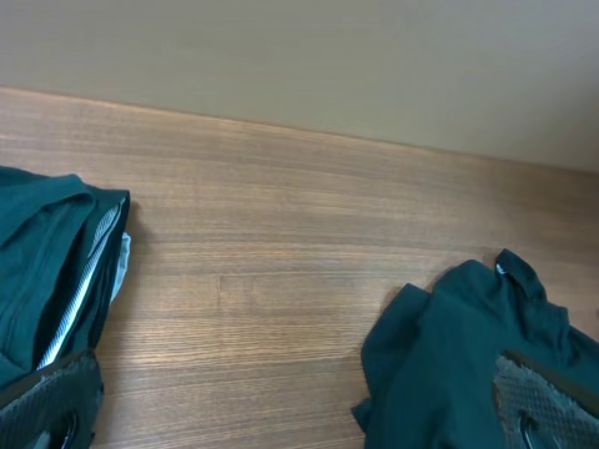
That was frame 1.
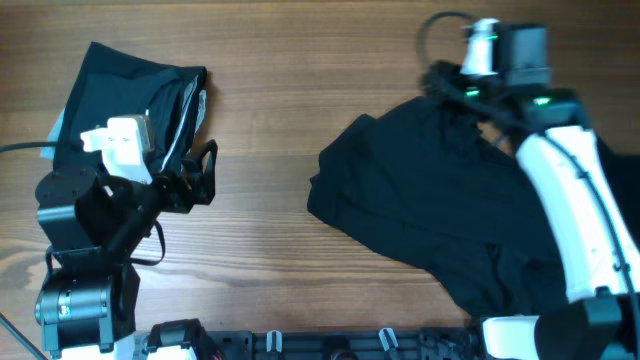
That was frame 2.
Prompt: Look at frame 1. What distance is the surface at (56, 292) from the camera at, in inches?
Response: 12.5

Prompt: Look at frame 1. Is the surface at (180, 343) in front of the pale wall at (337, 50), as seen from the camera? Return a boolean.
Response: true

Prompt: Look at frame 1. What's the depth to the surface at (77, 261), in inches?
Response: 13.6

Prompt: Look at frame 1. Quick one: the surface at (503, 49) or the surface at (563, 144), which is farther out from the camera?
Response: surface at (563, 144)

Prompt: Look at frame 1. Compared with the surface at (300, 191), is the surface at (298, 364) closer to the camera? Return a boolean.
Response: true

